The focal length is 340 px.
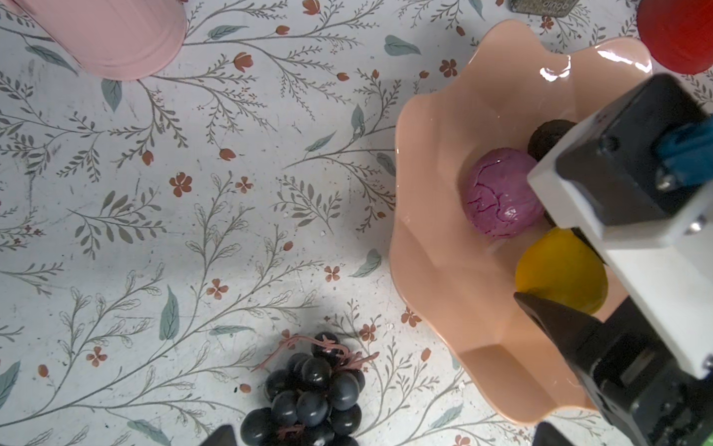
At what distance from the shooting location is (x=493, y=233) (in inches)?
9.04

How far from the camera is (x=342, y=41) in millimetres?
299

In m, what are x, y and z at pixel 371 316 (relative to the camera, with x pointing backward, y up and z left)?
(-0.251, -0.067, -0.012)

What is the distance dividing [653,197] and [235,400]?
25.5 centimetres

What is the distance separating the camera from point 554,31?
31.2 centimetres

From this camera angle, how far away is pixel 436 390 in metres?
0.241

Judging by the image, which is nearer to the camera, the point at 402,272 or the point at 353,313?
the point at 402,272

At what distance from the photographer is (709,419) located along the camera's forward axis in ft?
0.387

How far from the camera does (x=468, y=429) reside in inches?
9.26

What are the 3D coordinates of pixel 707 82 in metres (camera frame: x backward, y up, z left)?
(-0.308, 0.126, -0.337)

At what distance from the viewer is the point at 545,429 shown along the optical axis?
0.080 m

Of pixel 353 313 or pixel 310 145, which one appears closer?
pixel 353 313

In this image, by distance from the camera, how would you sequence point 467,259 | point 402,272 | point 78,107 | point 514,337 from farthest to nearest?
point 78,107
point 467,259
point 514,337
point 402,272

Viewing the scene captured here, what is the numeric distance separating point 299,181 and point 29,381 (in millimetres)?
219

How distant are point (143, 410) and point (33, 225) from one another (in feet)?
0.476

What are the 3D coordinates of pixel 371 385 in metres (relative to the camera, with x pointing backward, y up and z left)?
(-0.240, -0.112, -0.012)

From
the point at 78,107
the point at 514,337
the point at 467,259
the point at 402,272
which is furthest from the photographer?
the point at 78,107

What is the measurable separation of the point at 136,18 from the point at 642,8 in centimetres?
42.9

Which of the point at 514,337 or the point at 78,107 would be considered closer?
the point at 514,337

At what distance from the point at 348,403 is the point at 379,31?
0.277 metres

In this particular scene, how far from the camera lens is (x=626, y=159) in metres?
0.094

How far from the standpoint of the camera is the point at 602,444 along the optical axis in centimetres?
23.5

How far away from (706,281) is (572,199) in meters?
0.055
